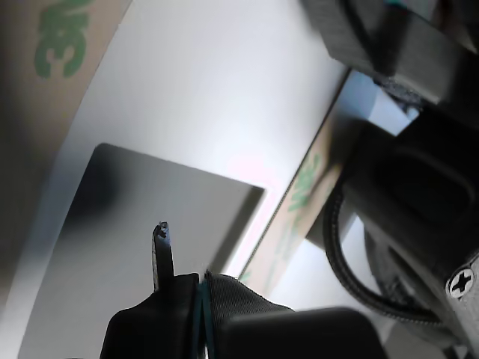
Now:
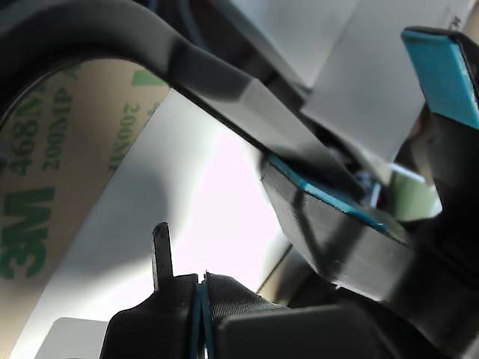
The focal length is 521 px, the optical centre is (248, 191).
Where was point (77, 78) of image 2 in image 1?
out of view
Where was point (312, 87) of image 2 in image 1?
out of view
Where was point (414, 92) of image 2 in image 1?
out of view
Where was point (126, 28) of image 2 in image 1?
out of view
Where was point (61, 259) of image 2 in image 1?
[101, 62]
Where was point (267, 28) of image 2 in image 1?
out of view
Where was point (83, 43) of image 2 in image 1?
out of view
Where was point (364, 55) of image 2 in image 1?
out of view
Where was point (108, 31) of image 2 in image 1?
out of view
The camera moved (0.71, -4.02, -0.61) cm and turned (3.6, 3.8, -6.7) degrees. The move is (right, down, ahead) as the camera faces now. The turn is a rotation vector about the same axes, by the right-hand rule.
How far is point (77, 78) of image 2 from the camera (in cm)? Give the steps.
Same point in image 1: out of view, so can't triangulate
Estimated depth ≈ 8.6 cm
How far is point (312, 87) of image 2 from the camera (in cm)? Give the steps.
Same point in image 1: out of view, so can't triangulate
Estimated depth ≈ 33.2 cm
